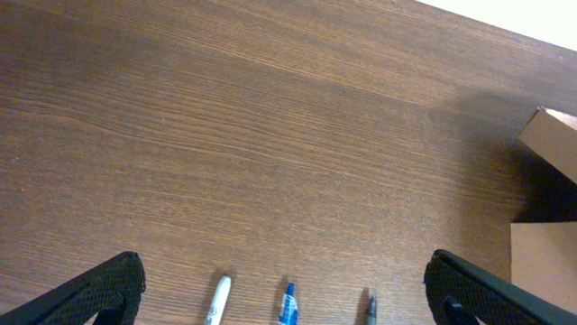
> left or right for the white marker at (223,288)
Pretty sure it's left.
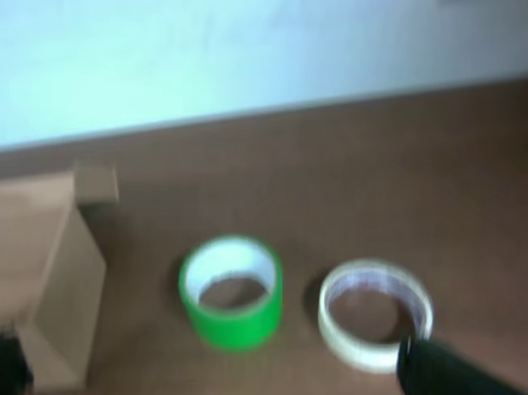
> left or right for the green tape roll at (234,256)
Pretty sure it's right.
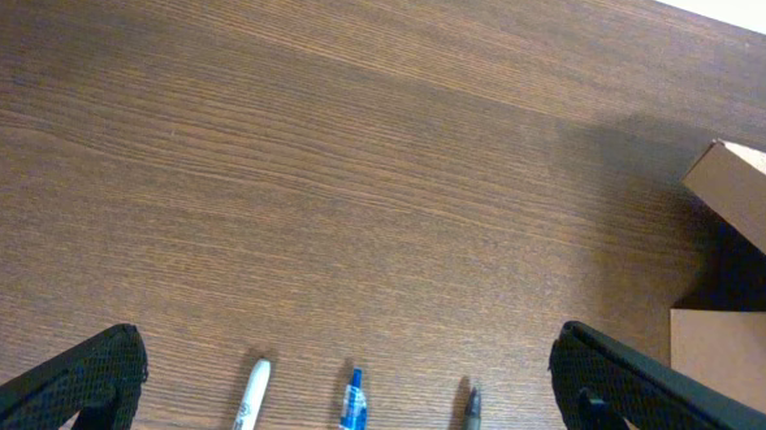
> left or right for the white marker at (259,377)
Pretty sure it's left.
